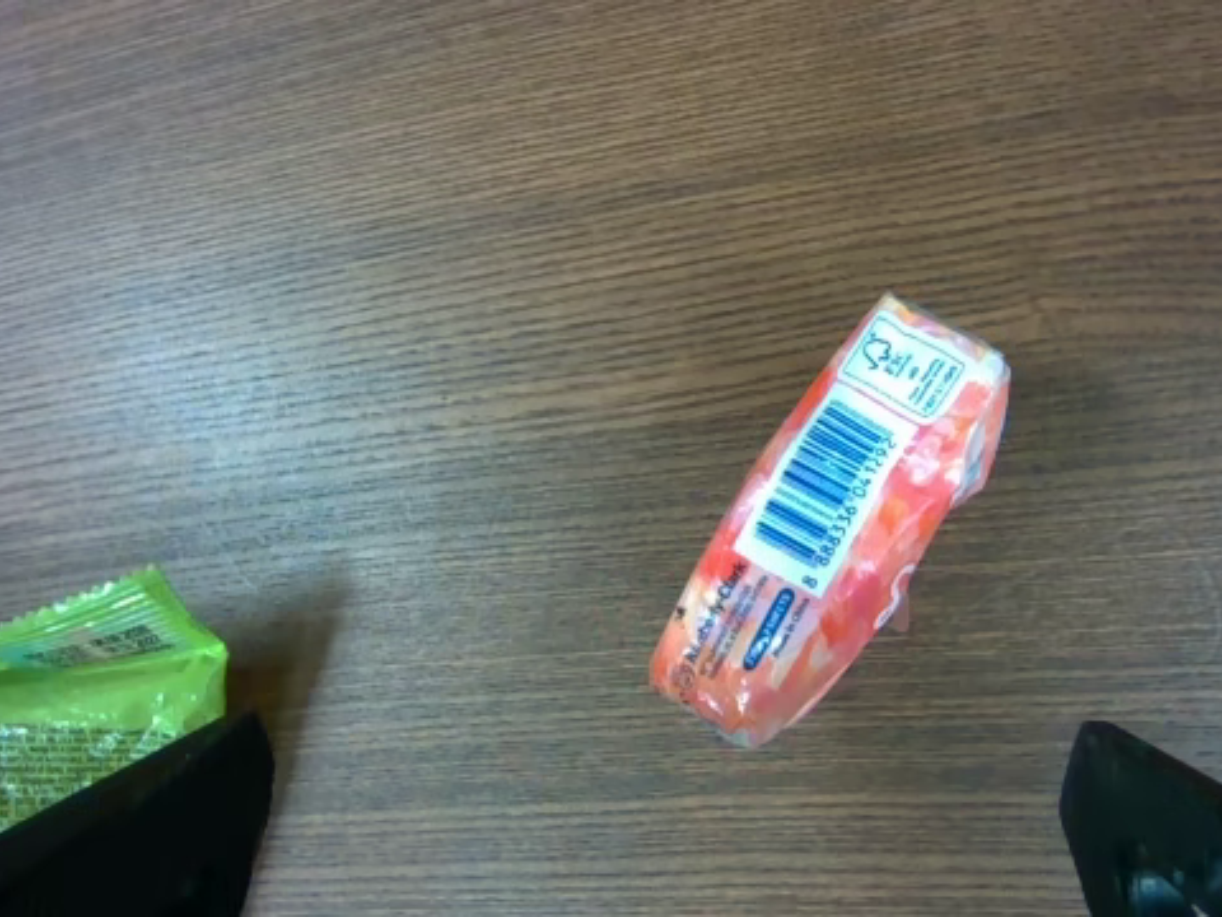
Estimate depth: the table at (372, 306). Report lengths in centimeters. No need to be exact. 20 centimeters
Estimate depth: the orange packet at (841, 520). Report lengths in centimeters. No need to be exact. 13 centimeters
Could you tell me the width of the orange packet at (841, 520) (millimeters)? 31 millimeters
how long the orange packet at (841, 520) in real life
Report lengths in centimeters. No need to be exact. 7 centimeters
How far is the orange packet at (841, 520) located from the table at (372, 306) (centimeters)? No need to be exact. 13 centimeters
